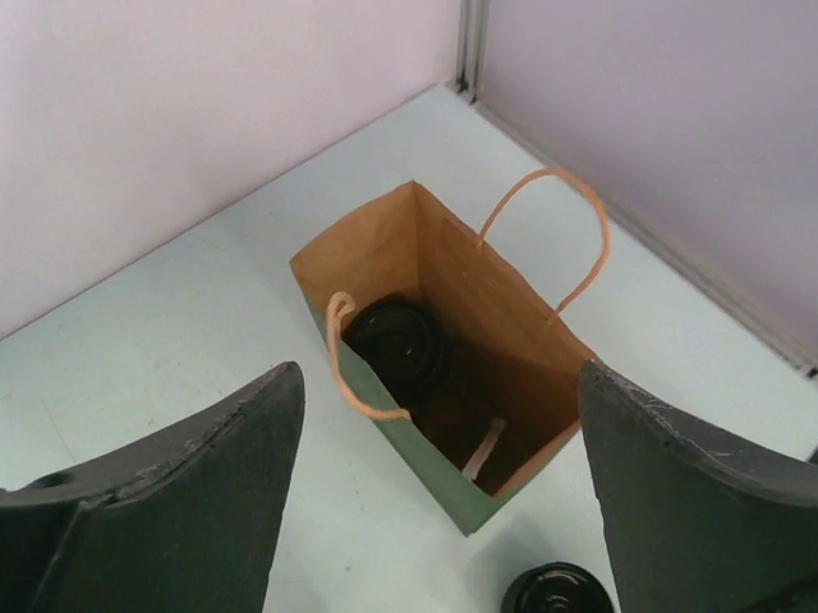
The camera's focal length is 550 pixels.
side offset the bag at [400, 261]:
0.037 m to the left
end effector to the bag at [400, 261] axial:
0.254 m
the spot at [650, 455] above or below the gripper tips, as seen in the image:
below
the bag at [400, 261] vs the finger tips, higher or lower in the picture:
higher
